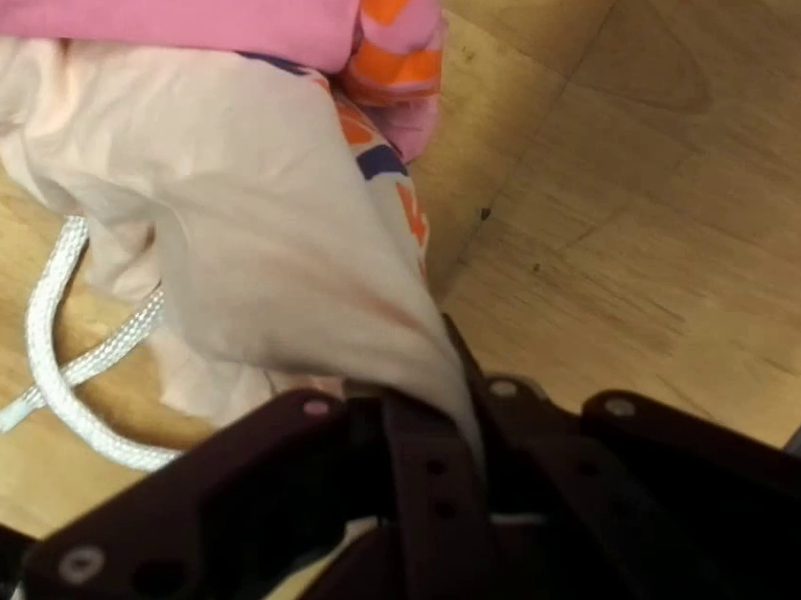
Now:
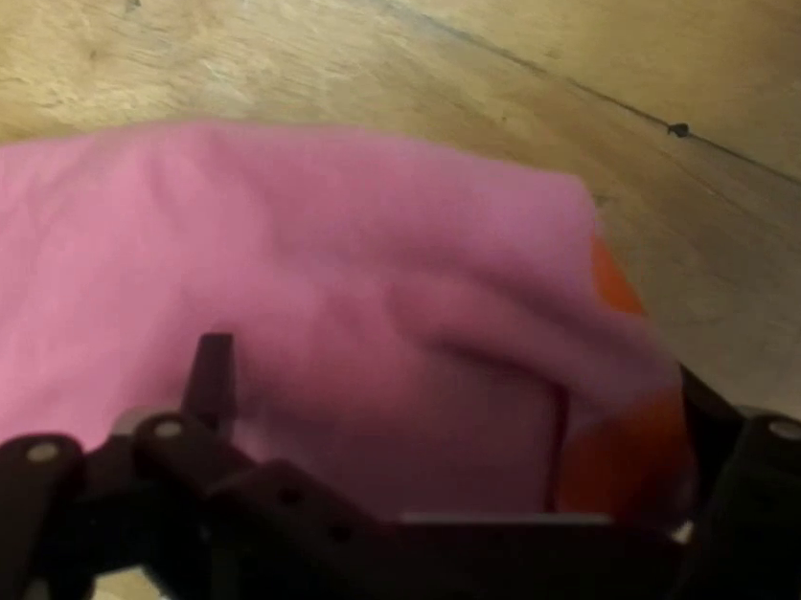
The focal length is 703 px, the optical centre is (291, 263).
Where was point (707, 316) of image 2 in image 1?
[543, 4]
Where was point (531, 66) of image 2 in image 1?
out of view
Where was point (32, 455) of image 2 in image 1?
on the gripper
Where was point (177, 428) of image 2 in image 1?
on the gripper
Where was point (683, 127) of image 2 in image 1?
out of view
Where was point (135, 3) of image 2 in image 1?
out of view
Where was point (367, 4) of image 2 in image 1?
out of view
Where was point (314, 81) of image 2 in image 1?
out of view
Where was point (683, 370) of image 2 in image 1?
on the gripper
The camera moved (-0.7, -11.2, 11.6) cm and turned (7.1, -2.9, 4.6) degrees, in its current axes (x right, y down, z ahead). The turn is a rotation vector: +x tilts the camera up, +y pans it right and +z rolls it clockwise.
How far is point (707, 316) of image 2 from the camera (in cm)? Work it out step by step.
Match in image 1: (543, 4)
Lens distortion: small
Corrected for the turn = (543, 4) rotated by (-7.1, 2.9, -4.6) degrees = (555, 75)
Parallax in y = 75 − 316 = -241 px
Pixels from centre = 75 − 263 = -188 px
Depth = (focal length × move down − pixels from centre × move ahead) ÷ parallax = (703 × (-11.2) − (-188) × 11.6) ÷ (-241) = (-7873.6 − (-2180.8)) ÷ (-241) = -5692.8 ÷ (-241) = 23.6 cm
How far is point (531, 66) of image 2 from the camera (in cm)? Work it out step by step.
Match in image 1: out of view, so can't triangulate
Depth by eye ≈ 22.6 cm
